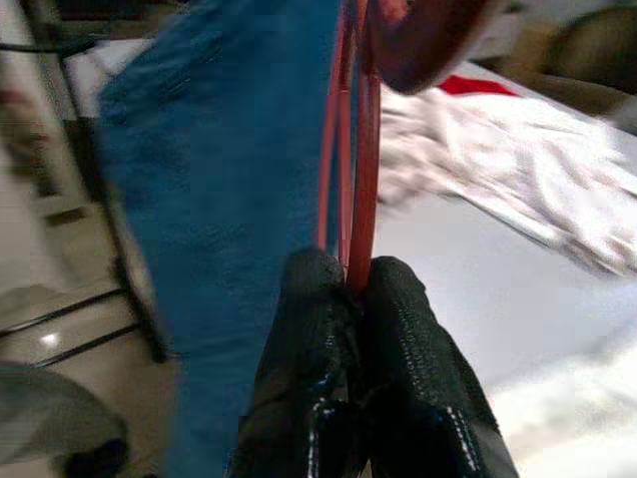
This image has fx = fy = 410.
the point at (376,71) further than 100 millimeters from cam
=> nope
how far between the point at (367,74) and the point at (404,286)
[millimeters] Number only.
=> 37
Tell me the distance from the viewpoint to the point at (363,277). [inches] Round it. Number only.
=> 3
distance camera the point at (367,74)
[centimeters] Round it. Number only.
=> 7
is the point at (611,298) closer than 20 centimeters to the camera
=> nope
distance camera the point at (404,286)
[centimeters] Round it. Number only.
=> 7
